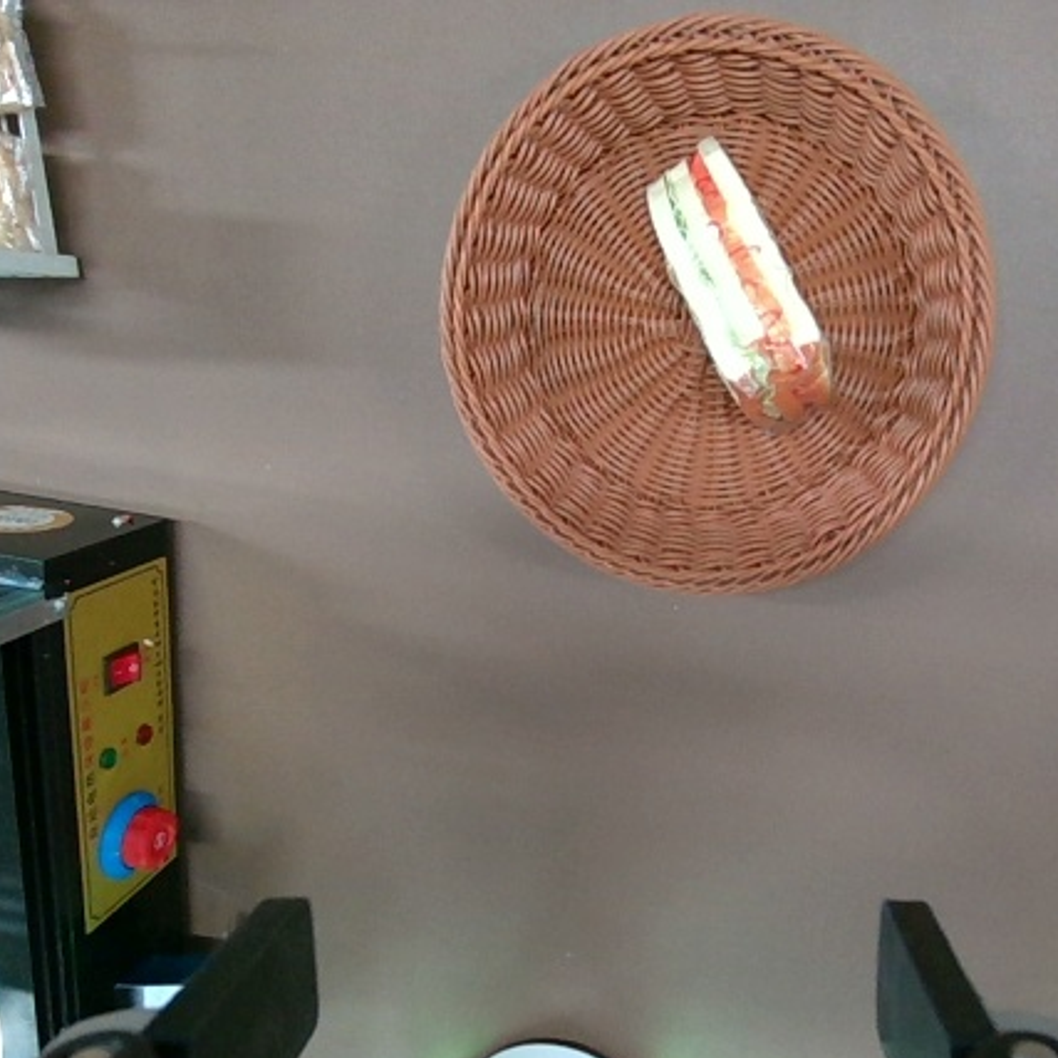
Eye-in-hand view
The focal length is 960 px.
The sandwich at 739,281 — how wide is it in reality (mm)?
48 mm

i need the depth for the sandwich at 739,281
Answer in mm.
449 mm

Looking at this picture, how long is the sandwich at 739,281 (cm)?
14.6 cm

